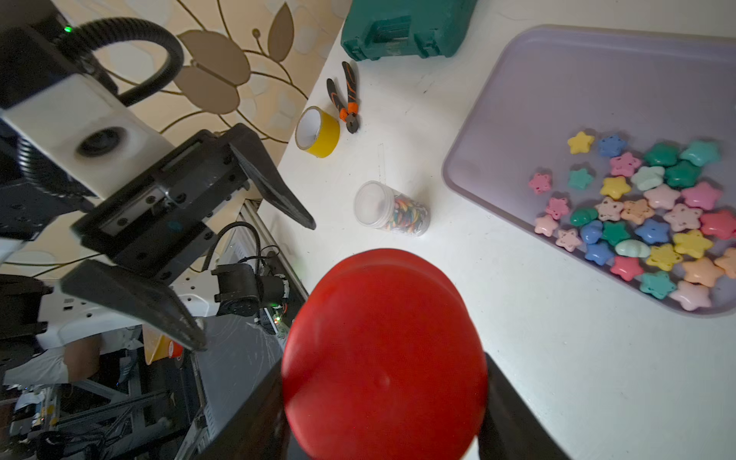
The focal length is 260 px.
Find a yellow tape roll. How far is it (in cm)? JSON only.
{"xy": [318, 127], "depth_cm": 57.0}
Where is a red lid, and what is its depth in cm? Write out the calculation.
Position in the image: (384, 372)
Endpoints: (284, 354), (483, 354)
Span in pixels = 483 - 284 = 199 px
True span: about 6.7 cm
Distance from the camera = focal length * true span / span in pixels = 260 * 6.7 / 199 = 8.8 cm
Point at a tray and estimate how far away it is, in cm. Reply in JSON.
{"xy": [648, 87], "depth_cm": 26.7}
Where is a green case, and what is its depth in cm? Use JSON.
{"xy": [389, 27], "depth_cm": 45.1}
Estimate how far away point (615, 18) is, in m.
0.292
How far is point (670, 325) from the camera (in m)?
0.239
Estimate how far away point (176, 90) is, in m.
0.540
